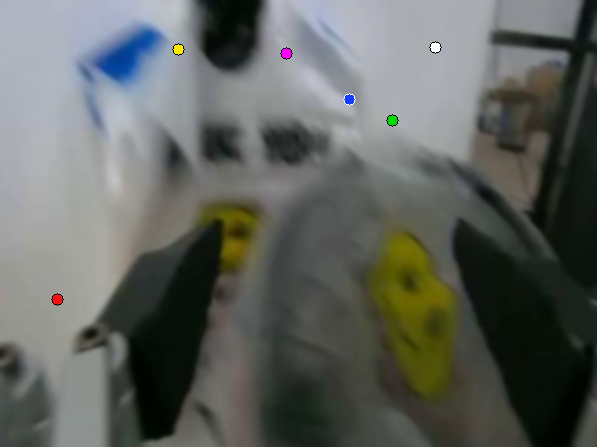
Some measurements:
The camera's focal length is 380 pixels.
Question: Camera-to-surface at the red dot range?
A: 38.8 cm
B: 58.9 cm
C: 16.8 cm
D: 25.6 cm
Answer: A

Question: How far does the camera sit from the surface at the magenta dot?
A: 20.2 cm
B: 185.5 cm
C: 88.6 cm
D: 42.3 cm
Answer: D

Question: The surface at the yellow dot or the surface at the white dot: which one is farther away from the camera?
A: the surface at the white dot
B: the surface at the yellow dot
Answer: A

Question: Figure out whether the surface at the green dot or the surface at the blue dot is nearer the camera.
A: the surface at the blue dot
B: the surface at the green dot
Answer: A

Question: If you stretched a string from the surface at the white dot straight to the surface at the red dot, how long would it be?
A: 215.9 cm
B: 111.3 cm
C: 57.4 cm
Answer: C

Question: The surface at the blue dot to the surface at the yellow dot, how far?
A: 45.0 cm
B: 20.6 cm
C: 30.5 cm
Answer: B

